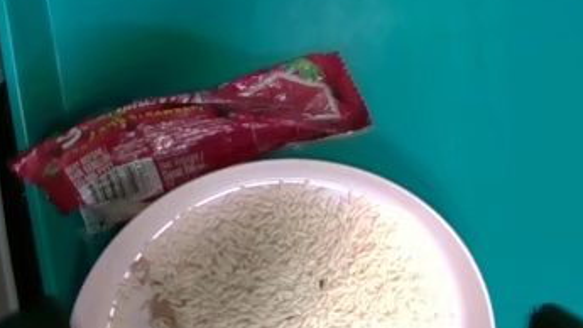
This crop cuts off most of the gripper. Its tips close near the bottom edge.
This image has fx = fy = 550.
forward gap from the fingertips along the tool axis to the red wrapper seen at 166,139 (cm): 12.7
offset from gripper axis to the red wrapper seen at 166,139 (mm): left 54, then down 29
